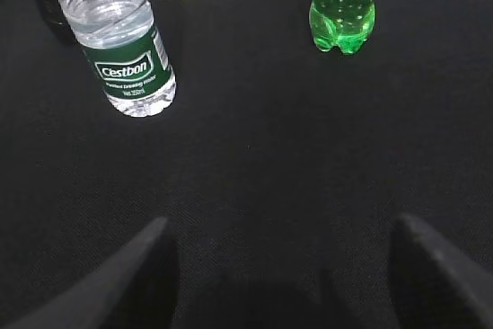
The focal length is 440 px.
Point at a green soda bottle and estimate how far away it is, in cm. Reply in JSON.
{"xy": [344, 3], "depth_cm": 33.3}
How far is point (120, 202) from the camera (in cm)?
29.8
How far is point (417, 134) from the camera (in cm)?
31.7
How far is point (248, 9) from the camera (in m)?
0.41
